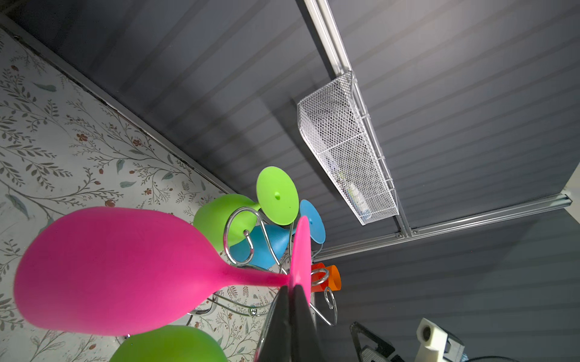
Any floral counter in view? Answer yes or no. yes
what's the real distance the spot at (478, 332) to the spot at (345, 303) about 44.2 centimeters
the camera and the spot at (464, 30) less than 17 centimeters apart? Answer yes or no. no
